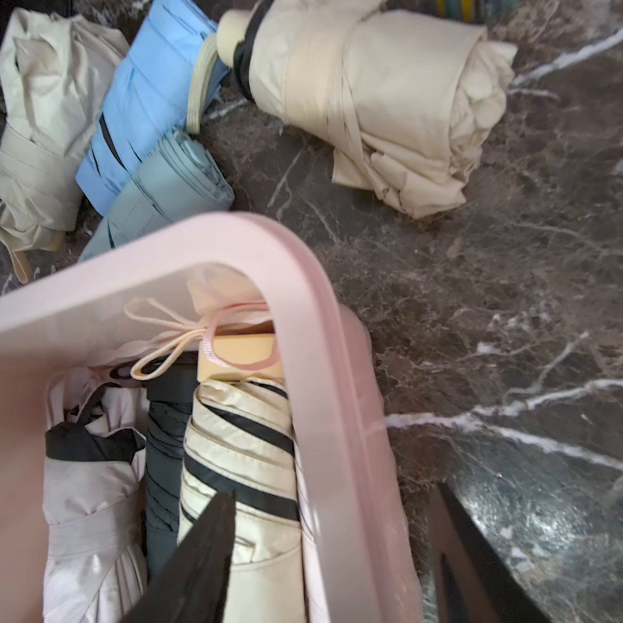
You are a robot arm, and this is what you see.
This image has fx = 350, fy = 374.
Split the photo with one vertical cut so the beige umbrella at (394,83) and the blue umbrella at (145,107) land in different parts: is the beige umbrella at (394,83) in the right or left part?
right

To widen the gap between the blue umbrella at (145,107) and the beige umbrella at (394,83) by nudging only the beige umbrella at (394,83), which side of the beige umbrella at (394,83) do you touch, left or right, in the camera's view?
left

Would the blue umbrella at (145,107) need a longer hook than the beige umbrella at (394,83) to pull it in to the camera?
yes

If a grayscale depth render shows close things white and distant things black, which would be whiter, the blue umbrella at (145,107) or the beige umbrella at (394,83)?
the beige umbrella

